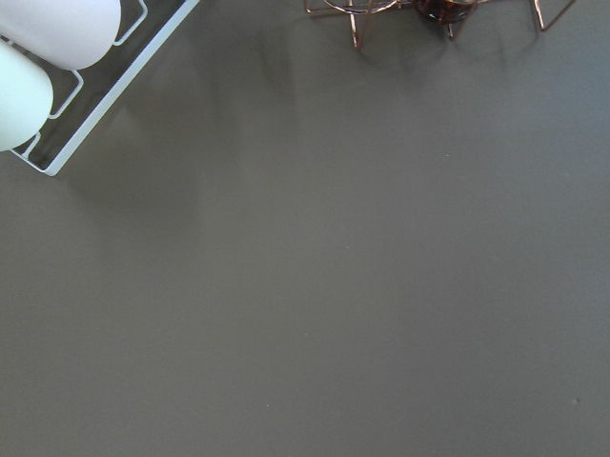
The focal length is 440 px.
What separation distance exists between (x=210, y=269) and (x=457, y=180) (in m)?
0.233

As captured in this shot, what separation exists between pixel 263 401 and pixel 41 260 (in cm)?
22.6

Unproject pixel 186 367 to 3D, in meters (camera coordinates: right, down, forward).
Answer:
(-0.100, 0.114, 0.372)

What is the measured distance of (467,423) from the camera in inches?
14.51

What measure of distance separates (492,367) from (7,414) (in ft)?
1.334

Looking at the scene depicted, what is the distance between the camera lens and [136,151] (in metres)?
0.397

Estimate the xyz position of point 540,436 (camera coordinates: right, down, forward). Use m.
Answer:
(0.196, 0.171, 0.367)

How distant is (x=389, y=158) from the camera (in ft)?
1.312

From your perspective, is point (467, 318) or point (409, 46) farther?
point (409, 46)

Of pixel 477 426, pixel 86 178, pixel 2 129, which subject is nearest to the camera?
pixel 2 129

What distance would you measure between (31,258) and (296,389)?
25.4 centimetres

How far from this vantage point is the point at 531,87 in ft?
1.351

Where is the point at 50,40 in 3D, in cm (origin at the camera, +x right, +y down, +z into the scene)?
(-17.0, -12.7, 29.4)

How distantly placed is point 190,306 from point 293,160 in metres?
0.156

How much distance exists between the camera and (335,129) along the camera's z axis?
1.322ft

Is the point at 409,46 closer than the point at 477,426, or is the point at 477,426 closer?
the point at 477,426

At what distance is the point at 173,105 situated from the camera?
40.4 centimetres

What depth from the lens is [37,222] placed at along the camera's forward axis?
387 millimetres

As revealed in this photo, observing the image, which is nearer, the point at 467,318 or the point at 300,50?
the point at 467,318

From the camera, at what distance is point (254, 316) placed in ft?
1.243

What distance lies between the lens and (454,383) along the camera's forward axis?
14.69 inches

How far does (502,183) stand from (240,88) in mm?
253

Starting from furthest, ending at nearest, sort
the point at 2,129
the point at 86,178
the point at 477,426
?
the point at 86,178
the point at 477,426
the point at 2,129
